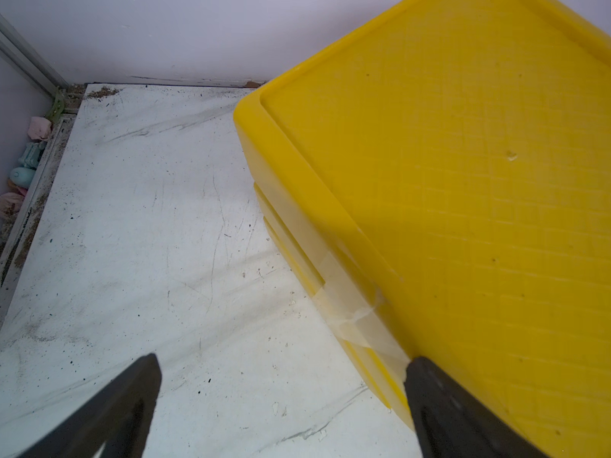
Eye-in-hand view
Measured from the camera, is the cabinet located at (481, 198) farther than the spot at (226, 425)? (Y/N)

N

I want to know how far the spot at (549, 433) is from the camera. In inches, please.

It's 3.8 in away.

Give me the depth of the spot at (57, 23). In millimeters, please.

Around 327 mm.

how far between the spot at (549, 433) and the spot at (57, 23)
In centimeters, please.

~58.9 cm

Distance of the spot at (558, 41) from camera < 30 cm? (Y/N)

Y

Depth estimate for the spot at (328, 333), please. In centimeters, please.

The spot at (328, 333) sits about 31.0 cm away.

